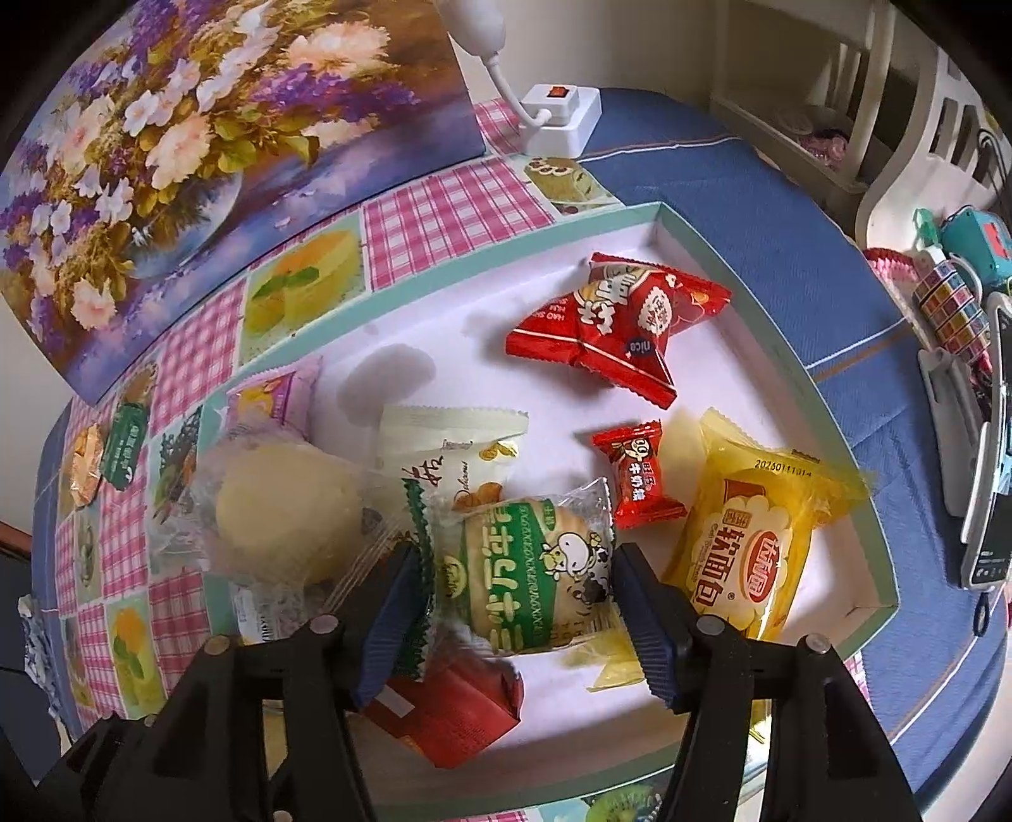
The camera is 6.3 inches above the tabletop.
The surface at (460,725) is 1.2 inches above the tabletop.
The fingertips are 1.1 inches off the tabletop.
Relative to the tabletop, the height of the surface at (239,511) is 2.4 inches.
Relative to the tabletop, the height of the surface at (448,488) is 0.9 inches.
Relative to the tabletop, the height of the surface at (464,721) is 1.2 inches.
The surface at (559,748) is 0.0 inches above the tabletop.
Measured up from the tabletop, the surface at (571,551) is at 1.8 inches.
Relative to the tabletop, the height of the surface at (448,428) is 0.6 inches.
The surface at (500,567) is 2.0 inches above the tabletop.
